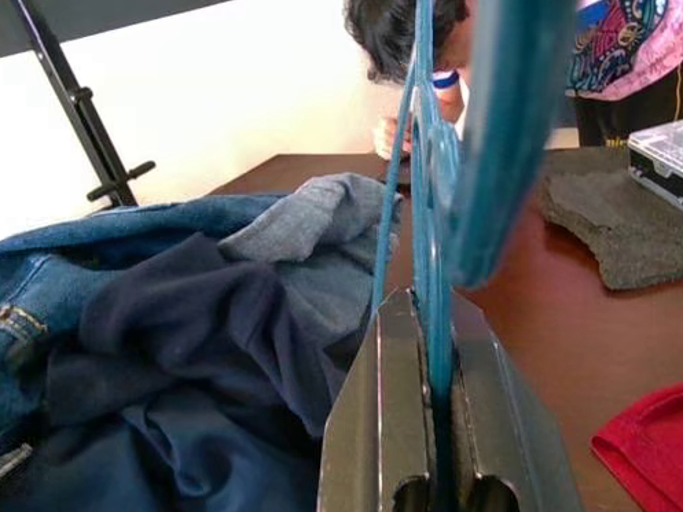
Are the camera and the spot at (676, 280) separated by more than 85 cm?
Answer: No
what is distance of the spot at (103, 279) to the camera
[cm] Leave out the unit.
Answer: 23.9
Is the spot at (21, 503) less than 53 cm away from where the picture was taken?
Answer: Yes
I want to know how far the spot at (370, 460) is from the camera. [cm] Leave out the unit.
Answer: 6.7
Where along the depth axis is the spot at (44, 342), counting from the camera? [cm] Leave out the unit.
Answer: 23.4
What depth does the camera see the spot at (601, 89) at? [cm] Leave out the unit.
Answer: 97.7
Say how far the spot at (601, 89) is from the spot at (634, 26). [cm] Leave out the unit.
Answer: 11.9
